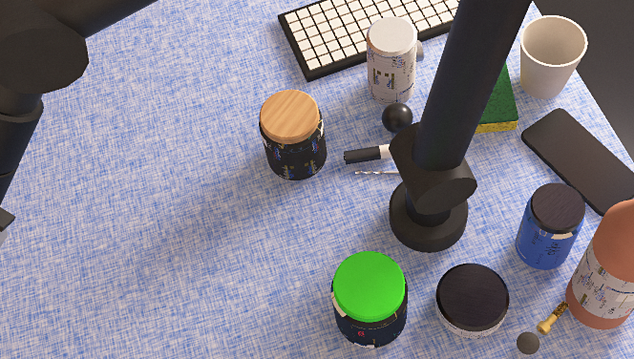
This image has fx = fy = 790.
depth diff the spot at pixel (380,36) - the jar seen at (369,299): 150 mm
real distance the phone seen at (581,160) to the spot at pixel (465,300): 261 mm
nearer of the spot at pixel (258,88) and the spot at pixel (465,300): the spot at pixel (465,300)
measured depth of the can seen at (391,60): 1017 mm
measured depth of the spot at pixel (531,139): 1061 mm
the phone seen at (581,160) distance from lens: 1039 mm
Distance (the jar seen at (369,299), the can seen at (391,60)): 322 mm
